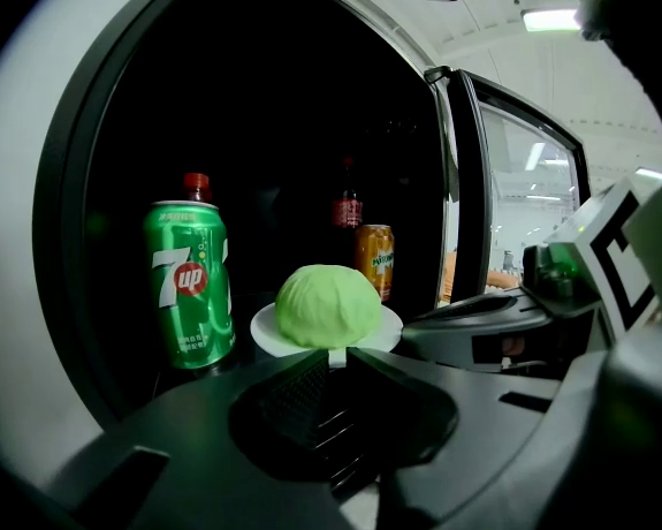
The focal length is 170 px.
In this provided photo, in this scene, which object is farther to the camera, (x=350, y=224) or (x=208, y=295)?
(x=350, y=224)

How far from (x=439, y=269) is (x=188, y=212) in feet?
0.923

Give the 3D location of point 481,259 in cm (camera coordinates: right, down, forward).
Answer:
(18.9, -0.5, 17.7)

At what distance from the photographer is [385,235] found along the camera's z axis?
0.226m

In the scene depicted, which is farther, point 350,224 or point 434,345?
point 350,224

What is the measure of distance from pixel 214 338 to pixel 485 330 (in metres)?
0.168

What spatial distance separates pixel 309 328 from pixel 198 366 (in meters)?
0.086

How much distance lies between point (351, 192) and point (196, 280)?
0.249 meters

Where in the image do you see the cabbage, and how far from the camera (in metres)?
(327,307), 0.125 metres

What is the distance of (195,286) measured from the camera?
0.089 meters

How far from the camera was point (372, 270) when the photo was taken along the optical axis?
9.14 inches

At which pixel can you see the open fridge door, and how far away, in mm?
(474, 194), 175 mm

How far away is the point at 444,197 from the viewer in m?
0.208

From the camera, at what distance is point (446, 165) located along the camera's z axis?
0.202 metres

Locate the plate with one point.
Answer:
[385,333]

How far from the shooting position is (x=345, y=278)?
0.460 feet

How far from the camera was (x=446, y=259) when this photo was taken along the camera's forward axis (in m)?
0.232

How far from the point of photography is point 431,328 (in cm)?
10.8

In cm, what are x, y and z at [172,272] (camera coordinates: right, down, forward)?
(-9.0, 0.5, 7.9)
